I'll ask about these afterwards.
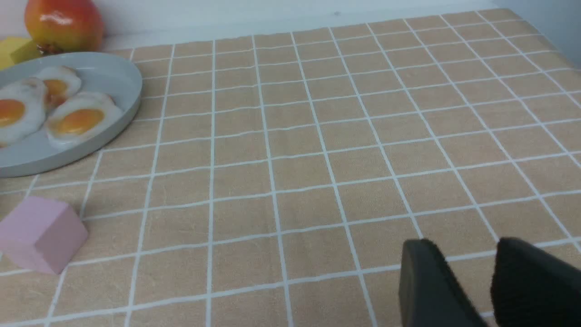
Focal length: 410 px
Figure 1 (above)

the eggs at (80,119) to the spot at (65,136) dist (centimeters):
2
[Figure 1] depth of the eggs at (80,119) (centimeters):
38
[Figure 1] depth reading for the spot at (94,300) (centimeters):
26
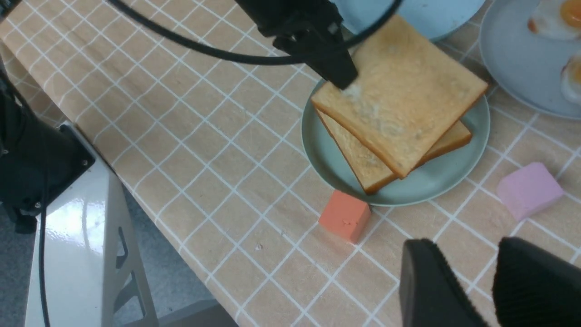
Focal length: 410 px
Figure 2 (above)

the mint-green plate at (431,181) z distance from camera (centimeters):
40
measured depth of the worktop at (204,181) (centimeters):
46
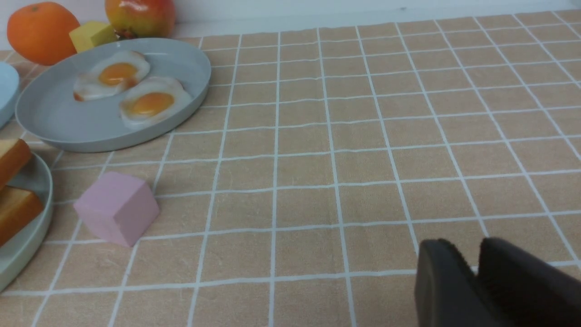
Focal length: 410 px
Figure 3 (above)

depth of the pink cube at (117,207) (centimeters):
27
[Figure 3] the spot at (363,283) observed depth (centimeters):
25
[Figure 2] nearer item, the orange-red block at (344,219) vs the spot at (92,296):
orange-red block at (344,219)
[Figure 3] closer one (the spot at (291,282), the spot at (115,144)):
spot at (291,282)
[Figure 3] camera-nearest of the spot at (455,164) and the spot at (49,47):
spot at (455,164)
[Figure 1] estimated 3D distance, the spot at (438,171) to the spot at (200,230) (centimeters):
19
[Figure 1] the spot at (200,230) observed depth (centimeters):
29
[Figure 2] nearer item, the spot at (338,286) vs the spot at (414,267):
spot at (414,267)
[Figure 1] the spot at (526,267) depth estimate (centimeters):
9
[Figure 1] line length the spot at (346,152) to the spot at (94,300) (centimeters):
21
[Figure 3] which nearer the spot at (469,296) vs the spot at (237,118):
spot at (469,296)
